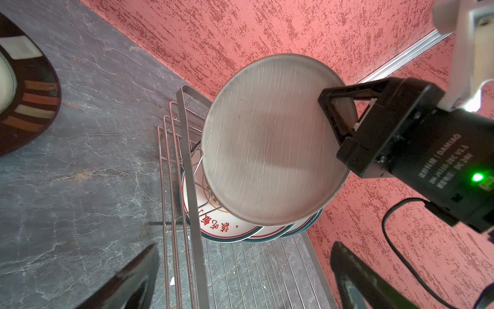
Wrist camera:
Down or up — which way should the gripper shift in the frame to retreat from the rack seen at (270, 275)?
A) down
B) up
B
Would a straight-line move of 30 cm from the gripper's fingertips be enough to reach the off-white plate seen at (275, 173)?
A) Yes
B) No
A
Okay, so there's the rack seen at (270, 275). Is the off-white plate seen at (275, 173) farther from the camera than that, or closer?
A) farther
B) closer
B
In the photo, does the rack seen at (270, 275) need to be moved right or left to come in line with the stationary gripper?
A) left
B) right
A
